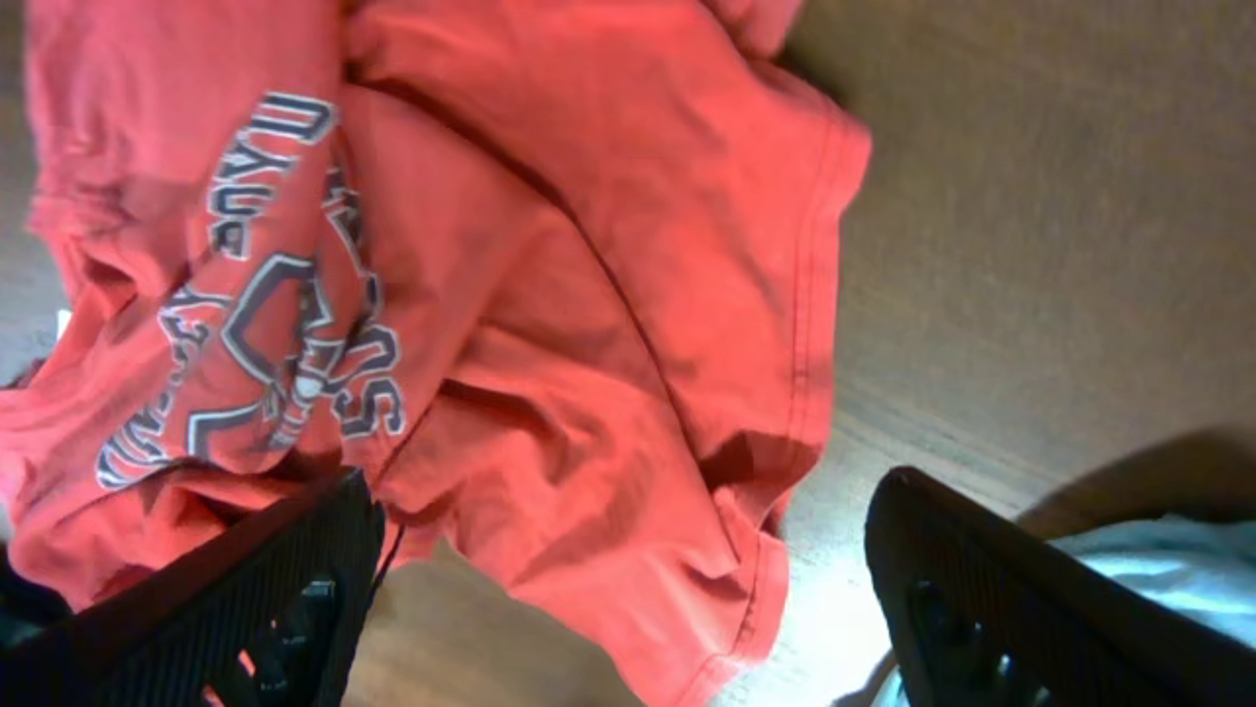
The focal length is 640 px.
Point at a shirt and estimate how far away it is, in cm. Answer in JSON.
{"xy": [552, 295], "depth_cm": 31.7}
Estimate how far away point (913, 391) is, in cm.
30.2
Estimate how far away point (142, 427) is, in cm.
32.6
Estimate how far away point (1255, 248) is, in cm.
26.3
